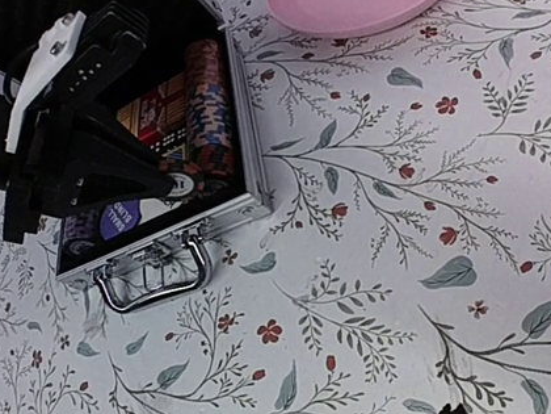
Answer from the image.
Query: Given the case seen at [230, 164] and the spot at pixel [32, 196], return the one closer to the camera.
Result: The spot at pixel [32, 196]
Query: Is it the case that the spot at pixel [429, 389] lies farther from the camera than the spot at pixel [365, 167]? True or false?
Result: False
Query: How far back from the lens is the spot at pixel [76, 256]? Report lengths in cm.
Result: About 36.0 centimeters
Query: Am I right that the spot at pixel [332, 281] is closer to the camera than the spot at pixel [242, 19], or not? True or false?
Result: True
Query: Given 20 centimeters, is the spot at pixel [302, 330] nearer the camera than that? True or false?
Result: False
